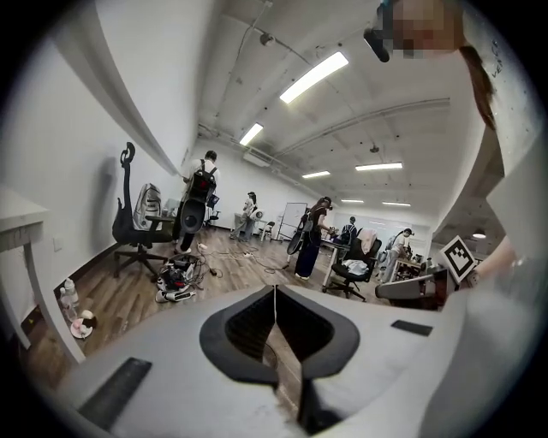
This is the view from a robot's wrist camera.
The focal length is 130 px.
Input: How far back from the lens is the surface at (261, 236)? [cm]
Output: 507.7 cm
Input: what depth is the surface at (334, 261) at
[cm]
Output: 204.4 cm
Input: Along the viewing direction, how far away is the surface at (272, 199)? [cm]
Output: 572.5 cm
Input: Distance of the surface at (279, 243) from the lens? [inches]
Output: 210.8 in
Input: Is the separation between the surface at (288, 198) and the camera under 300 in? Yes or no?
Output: yes
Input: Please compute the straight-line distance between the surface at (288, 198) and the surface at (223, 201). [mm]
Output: 2967 mm
